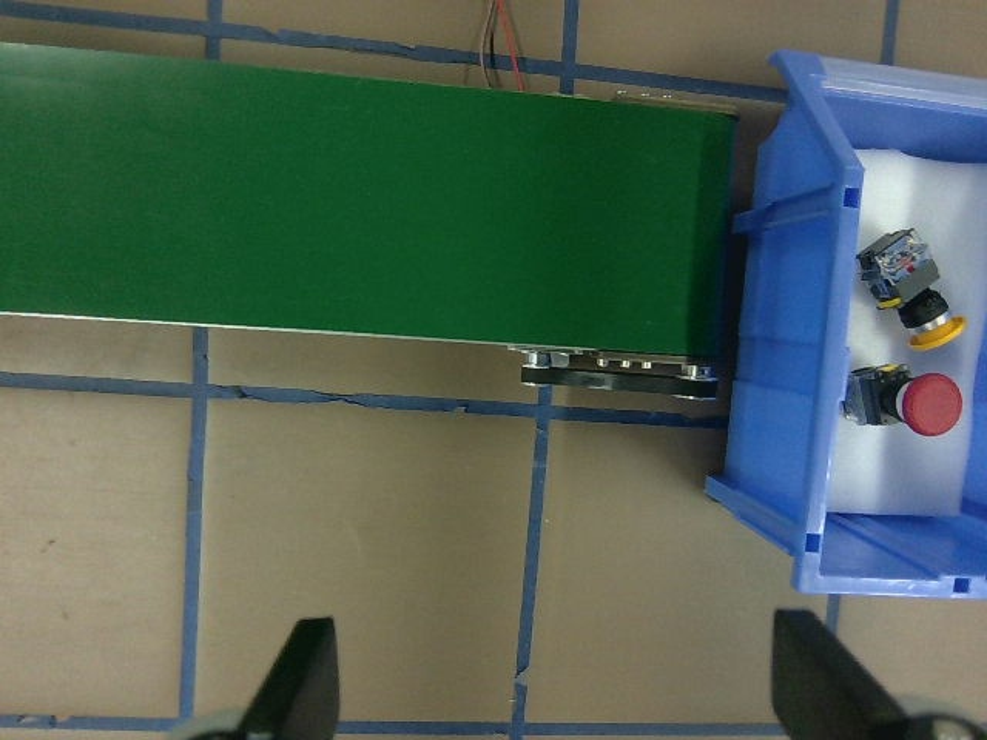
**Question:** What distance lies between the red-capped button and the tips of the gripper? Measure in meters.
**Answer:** It's 0.376 meters.

